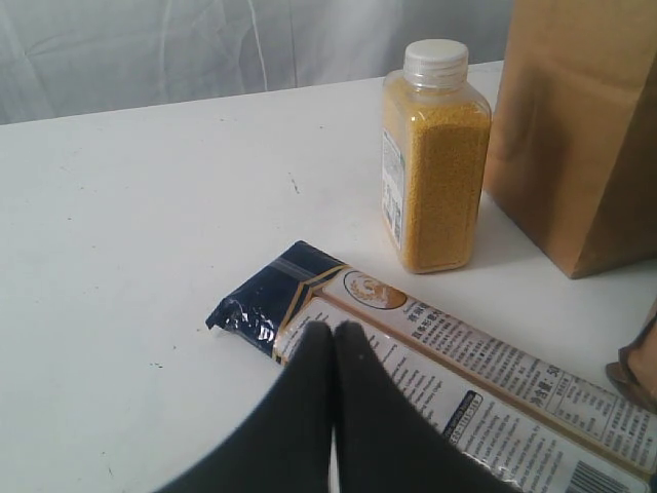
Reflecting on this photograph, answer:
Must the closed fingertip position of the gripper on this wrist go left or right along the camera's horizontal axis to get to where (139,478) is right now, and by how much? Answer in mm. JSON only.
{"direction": "left", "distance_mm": 100}

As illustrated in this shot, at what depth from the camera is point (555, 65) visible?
34.0 cm

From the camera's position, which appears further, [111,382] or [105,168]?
[105,168]

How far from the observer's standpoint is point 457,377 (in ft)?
0.88

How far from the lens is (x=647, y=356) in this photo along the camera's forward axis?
0.879 ft

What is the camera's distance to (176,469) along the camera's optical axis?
0.890 feet

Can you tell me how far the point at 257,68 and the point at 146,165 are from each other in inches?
10.98

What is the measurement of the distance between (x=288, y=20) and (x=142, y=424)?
58.4cm

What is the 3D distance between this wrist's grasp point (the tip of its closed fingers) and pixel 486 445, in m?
0.15

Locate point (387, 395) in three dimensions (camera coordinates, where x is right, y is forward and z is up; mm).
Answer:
(10, 84, -29)

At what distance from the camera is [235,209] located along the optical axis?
46.2 cm

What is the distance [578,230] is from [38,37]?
2.321 ft

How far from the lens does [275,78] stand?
0.76 meters

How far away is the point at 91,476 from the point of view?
0.27m

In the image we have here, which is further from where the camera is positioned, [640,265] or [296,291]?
[640,265]

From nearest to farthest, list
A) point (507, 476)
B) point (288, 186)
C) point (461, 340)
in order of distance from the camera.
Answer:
point (507, 476) → point (461, 340) → point (288, 186)

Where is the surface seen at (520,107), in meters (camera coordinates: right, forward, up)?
(0.150, 0.392, 0.090)

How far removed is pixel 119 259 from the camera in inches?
16.25

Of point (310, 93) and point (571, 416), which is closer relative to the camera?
point (571, 416)

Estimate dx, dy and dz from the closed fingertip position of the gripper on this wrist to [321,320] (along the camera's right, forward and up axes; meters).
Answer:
(-0.005, 0.188, -0.027)

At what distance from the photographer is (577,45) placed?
1.032 feet

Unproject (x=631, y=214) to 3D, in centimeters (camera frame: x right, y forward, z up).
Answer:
(19.7, 32.9, 0.6)

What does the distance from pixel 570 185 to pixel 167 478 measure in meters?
0.31

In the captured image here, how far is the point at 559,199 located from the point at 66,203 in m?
0.43

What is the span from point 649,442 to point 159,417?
0.25 meters

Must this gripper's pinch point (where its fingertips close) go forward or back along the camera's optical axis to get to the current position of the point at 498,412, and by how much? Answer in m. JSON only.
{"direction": "forward", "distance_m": 0.130}

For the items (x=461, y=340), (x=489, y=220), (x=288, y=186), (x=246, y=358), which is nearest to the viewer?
(x=461, y=340)
